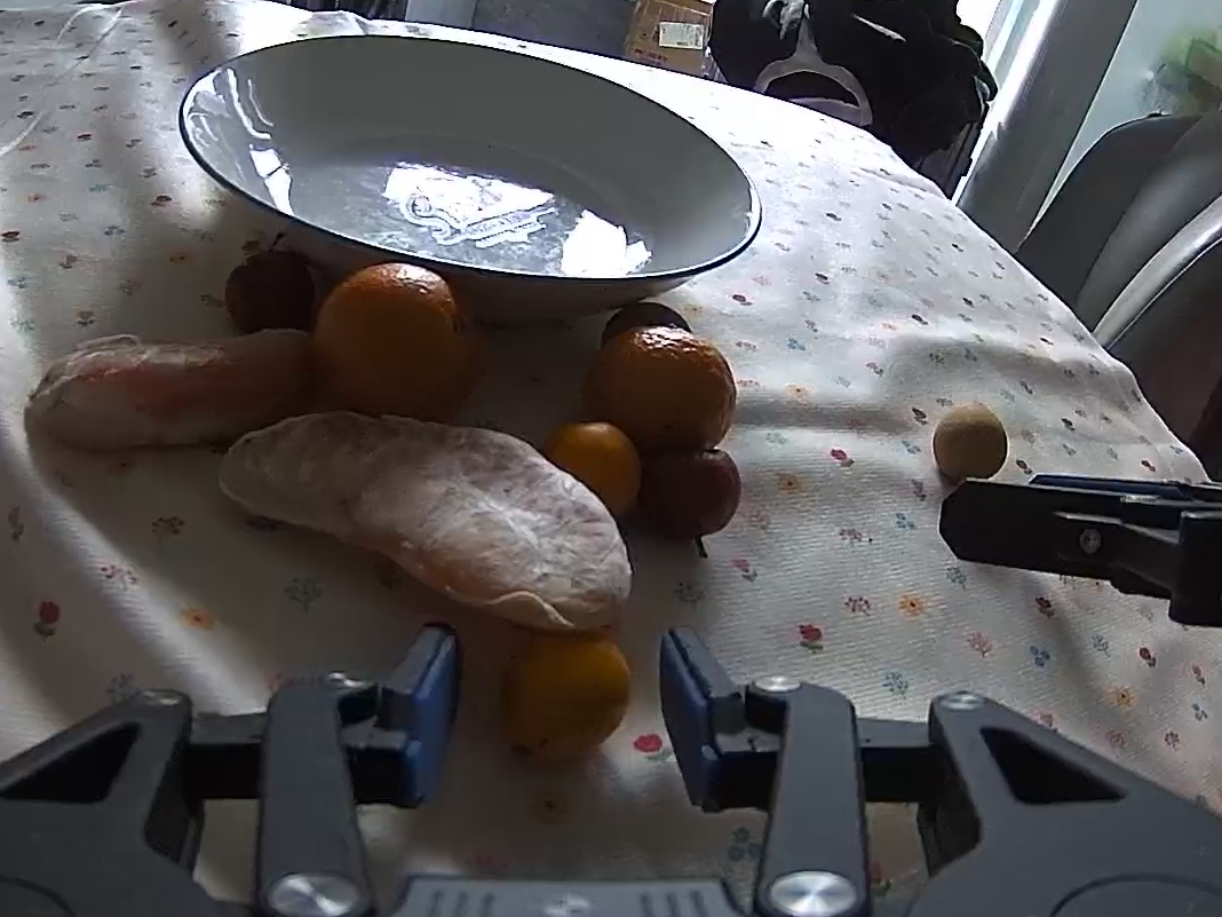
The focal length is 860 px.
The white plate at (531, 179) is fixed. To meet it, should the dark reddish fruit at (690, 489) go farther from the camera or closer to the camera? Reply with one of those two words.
farther
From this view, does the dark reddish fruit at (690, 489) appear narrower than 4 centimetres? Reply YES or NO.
YES
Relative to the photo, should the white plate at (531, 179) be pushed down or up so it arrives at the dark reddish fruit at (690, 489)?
down
